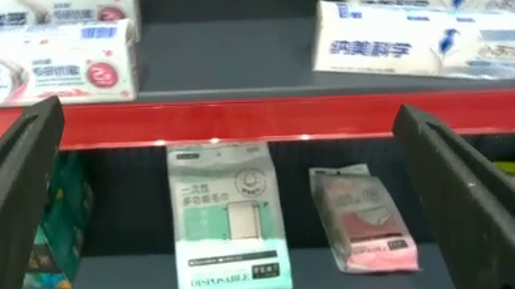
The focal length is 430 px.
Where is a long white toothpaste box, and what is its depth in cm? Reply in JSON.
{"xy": [375, 38], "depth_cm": 38.0}
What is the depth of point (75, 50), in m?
0.355
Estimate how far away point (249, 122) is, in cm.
39.1
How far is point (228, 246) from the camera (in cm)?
65.4
